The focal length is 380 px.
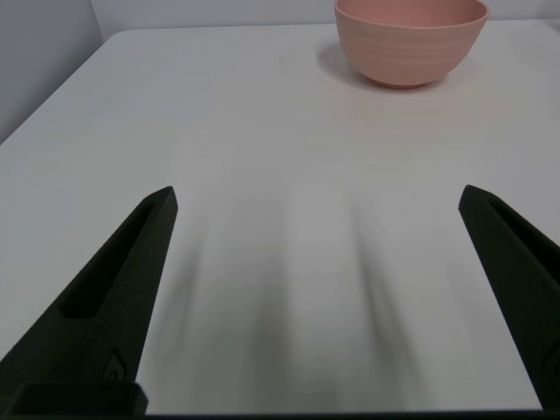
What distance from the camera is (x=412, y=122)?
13.43 inches

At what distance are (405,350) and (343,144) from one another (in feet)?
0.611

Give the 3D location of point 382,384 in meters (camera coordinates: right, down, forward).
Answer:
(0.047, 0.080, 0.169)

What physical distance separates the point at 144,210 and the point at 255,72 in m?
0.369

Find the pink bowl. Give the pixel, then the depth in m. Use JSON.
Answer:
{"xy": [410, 37], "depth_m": 0.321}

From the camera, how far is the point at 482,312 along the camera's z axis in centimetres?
19.3

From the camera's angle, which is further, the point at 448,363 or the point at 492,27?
the point at 492,27

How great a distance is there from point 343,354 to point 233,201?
5.26 inches

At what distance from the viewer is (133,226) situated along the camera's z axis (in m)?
0.101

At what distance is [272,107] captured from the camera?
37.6 cm

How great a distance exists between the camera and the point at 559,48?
0.465 metres

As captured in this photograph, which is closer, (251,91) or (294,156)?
(294,156)

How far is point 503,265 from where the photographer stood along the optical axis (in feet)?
0.313

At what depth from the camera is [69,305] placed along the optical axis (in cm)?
7.8

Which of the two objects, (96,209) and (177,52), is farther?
(177,52)

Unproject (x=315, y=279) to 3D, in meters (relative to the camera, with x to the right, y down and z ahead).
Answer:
(0.020, 0.040, 0.215)

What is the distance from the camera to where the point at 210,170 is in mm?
299

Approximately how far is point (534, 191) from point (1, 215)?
380mm
